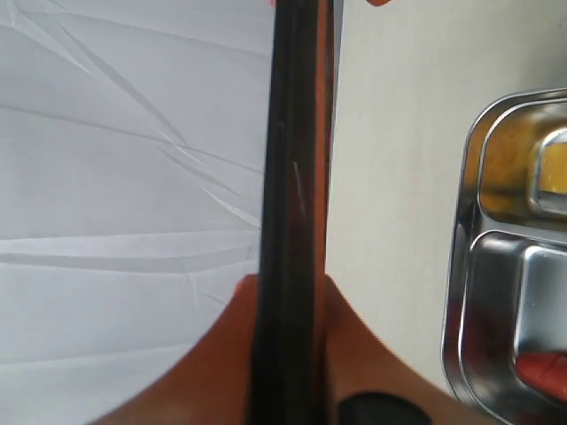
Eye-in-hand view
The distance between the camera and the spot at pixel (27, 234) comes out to 48.8 cm.
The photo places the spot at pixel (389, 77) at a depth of 51.2 cm.
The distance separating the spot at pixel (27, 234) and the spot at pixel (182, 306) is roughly 20.4 cm.
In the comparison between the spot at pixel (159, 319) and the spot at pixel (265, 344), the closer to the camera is the spot at pixel (265, 344).
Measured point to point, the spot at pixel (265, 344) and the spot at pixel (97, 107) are 50.4 cm apart.
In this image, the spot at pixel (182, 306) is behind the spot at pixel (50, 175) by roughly 8.0 cm.
